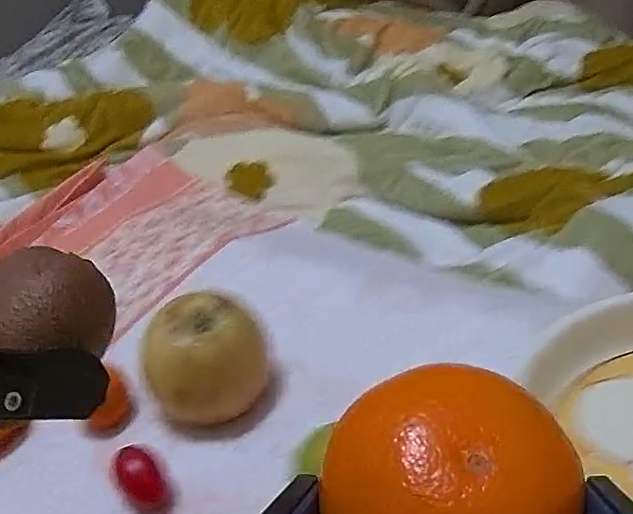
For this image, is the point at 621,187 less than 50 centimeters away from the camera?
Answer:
No
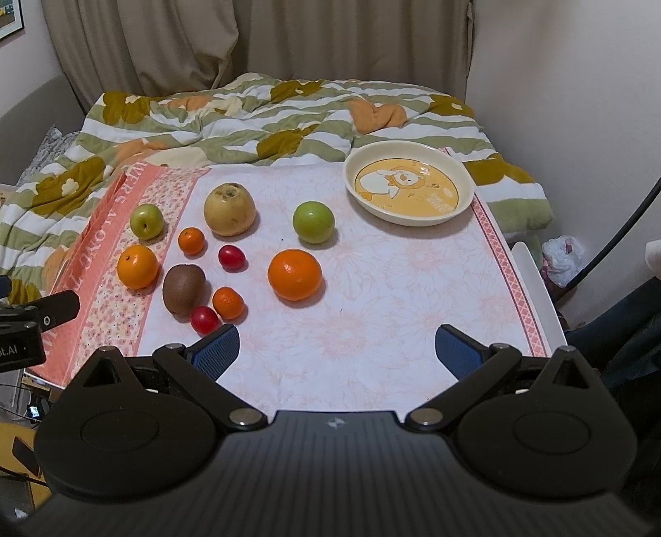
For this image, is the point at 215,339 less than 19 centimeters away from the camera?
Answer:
Yes
